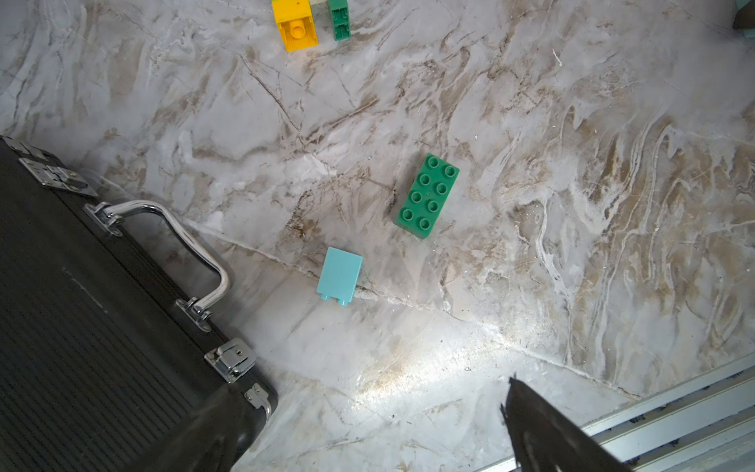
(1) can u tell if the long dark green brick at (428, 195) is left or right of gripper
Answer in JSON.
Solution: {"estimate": "right"}
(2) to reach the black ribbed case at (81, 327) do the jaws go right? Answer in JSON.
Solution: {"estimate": false}
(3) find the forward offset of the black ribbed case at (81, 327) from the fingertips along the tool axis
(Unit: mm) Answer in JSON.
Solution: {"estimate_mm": 72}
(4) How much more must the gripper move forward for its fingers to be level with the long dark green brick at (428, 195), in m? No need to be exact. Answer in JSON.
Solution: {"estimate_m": 0.16}
